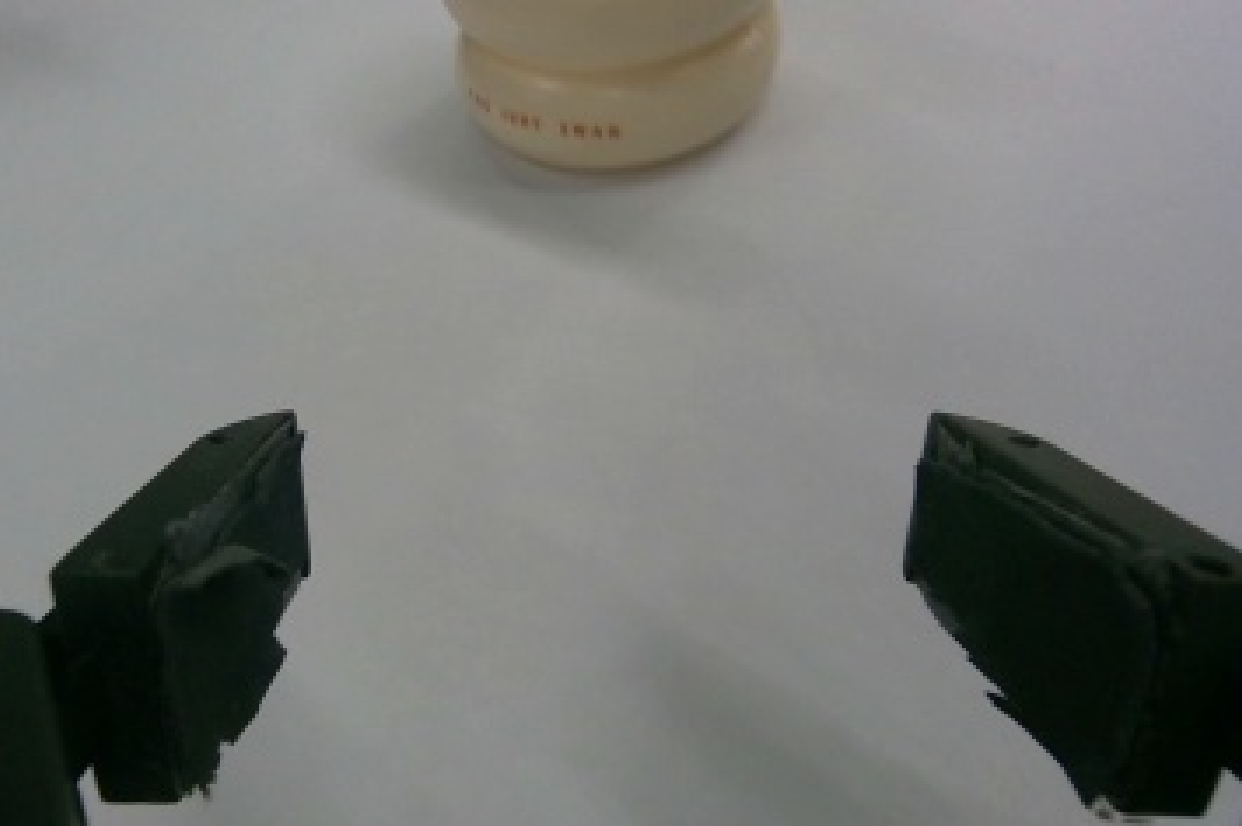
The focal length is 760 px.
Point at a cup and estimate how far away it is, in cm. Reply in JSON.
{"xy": [617, 92], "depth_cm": 20.6}
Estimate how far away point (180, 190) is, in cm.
26.3
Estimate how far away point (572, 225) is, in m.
0.223
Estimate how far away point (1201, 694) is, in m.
0.062
